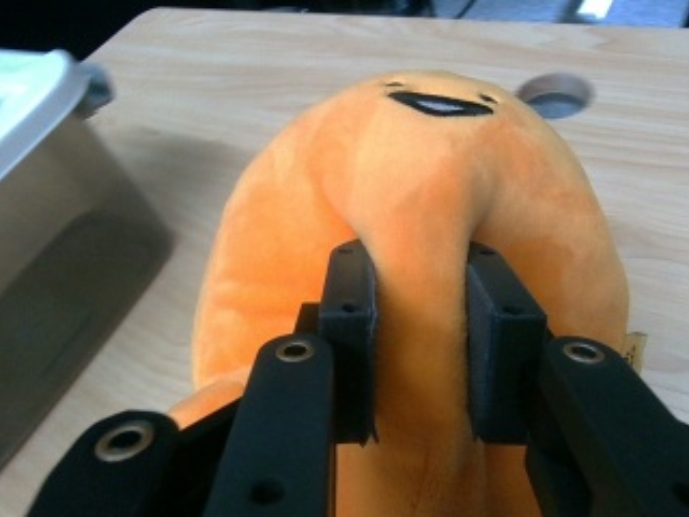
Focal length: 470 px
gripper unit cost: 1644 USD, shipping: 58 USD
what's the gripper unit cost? The gripper unit cost is 1644 USD.
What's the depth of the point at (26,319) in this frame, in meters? 0.339 m
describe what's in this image A black two-finger gripper is squeezing an orange plush toy with a smiling face on a light wood table, with a clear plastic container to the left.
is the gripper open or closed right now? It's partly closed, with the plush pinched between its fingers.
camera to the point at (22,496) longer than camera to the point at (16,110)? yes
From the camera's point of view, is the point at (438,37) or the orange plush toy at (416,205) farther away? the point at (438,37)
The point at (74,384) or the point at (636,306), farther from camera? the point at (74,384)
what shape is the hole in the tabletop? Round
